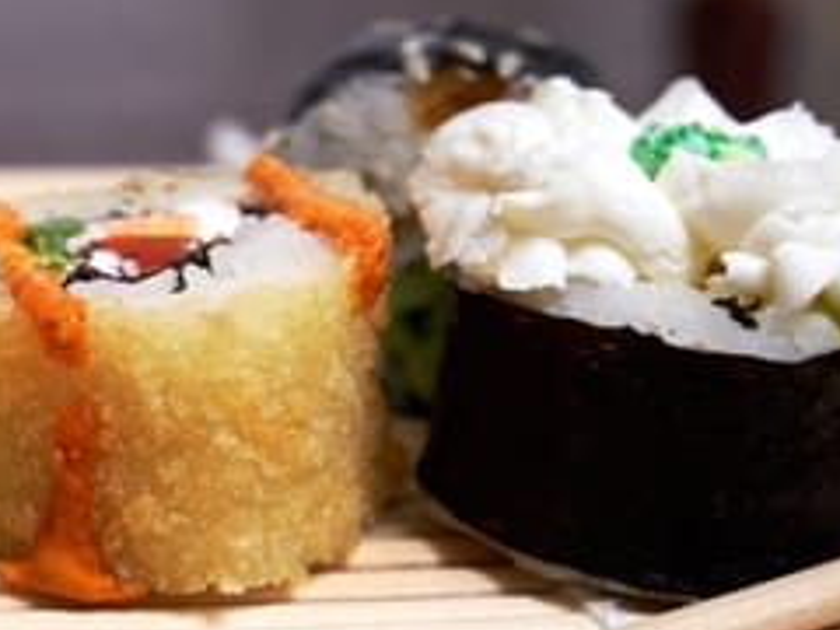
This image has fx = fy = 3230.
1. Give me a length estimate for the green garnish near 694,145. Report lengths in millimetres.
roughly 12 mm
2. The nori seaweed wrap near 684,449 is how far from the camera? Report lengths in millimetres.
roughly 275 mm
